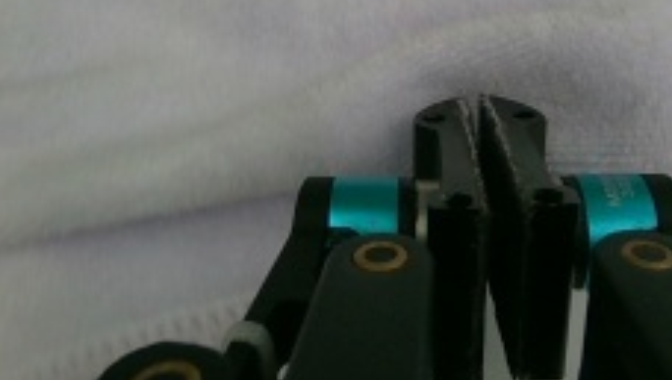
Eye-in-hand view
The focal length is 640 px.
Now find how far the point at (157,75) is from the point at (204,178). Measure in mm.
About 31mm.
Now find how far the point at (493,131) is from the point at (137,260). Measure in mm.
About 69mm.
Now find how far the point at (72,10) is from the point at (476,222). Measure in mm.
About 100mm.
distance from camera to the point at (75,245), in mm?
It's about 122mm away.
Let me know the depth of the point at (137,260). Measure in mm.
The point at (137,260) sits about 121mm away.
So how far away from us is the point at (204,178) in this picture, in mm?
It's 108mm away.
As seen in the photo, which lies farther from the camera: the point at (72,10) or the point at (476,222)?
I'd go with the point at (72,10).
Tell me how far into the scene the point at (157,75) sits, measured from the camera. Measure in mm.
Its depth is about 128mm.
